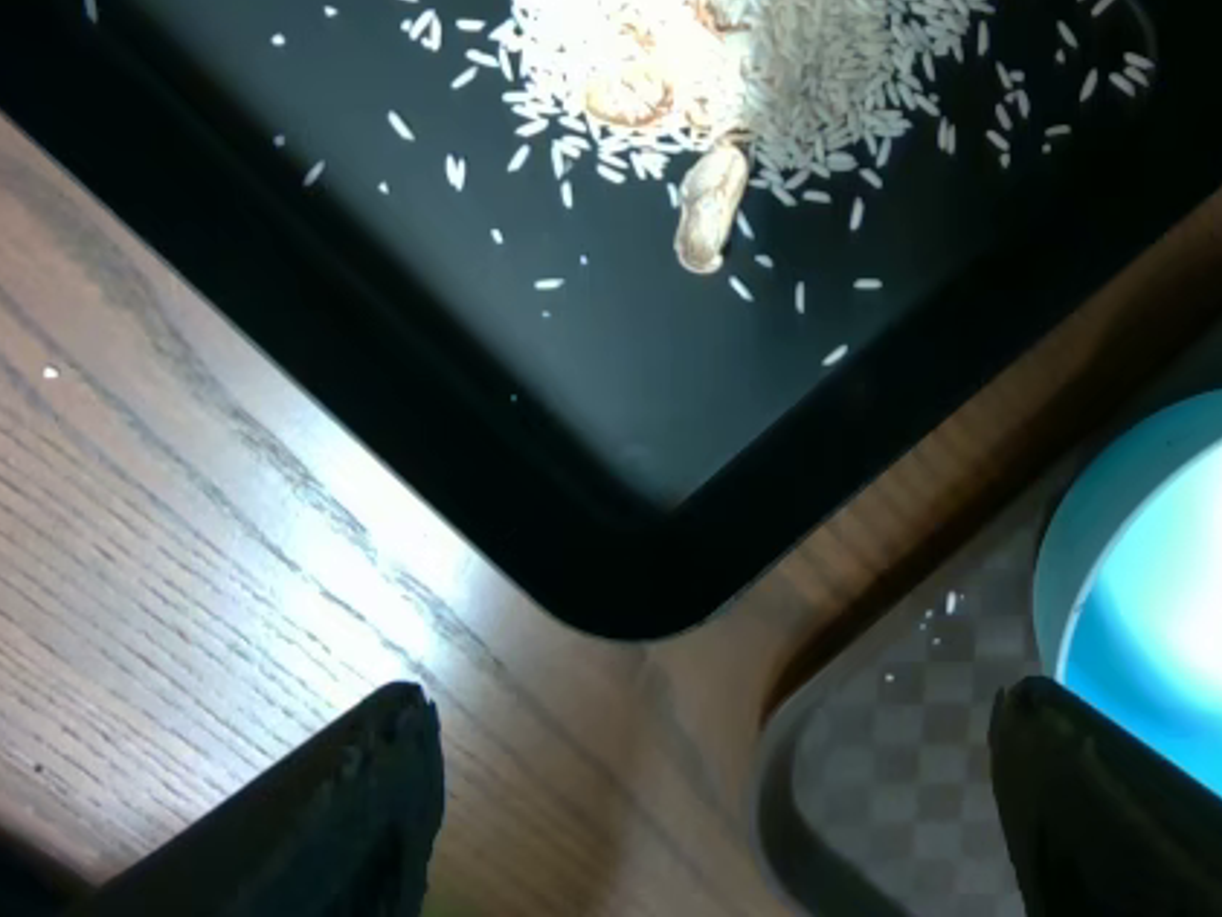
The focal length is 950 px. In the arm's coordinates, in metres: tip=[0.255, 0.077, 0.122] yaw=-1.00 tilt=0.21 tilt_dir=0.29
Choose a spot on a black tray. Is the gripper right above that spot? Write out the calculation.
Black tray: pixel (634, 439)
Where the gripper would land: (672, 400)
Gap right in the picture ≈ -0.010 m
Gap up in the picture ≈ -0.009 m
Picture right, in the arm's axes = (cos(yaw), sin(yaw)) = (cos(-1.00), sin(-1.00)) = (0.540, -0.841)
Picture up, in the arm's axes = (-sin(yaw), cos(yaw)) = (0.841, 0.540)
Move = gap right * picture right + gap up * picture up = -0.010 * (0.540, -0.841) + (-0.009) * (0.841, 0.540) = (-0.013, 0.004) m
Goal = tip + move = (0.255, 0.077) + (-0.013, 0.004) = (0.242, 0.081) m
Length of the move = sqrt((-0.013)^2 + 0.004^2) = 0.014 m
Lined up (within 0.02 m)? 0.014 < 0.02, so yes
